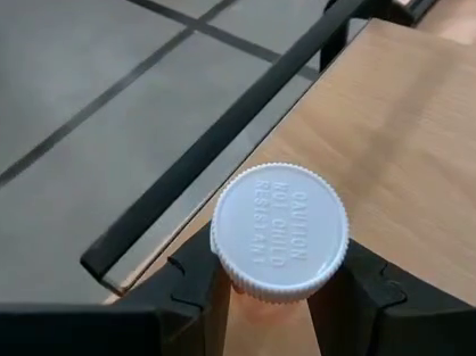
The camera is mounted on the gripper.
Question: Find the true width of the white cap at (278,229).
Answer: ~2.8 cm

